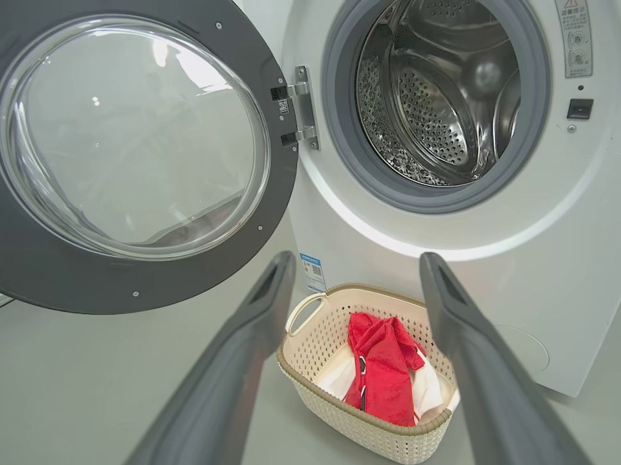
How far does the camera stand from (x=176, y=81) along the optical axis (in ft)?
1.22

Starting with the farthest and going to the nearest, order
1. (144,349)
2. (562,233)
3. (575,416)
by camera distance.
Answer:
(144,349)
(575,416)
(562,233)

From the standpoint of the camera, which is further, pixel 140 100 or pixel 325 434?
pixel 325 434

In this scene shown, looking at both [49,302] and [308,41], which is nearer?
[49,302]

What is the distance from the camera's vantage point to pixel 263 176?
452mm

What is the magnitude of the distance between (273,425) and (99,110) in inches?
20.26

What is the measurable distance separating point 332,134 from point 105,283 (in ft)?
1.28

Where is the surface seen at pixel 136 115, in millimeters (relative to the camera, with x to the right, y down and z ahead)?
(-185, -125, 364)

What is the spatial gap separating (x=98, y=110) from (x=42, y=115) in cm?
4.8

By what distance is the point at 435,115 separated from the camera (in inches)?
30.26

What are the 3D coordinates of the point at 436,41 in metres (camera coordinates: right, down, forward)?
(0.277, -0.424, 0.697)

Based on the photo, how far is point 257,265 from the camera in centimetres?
97.3

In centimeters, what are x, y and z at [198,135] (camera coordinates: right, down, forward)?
(-13.0, -11.3, 39.5)

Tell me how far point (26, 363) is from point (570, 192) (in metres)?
1.11

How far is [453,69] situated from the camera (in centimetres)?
69.9

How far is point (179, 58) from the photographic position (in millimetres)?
370

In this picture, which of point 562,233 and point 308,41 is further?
point 308,41

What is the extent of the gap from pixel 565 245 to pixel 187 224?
1.547 ft

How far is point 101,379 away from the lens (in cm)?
68.6

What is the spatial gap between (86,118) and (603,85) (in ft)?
1.71

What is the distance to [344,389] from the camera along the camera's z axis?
1.701 feet

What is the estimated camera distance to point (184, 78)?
374 millimetres

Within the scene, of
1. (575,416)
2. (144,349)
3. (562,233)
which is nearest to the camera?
(562,233)
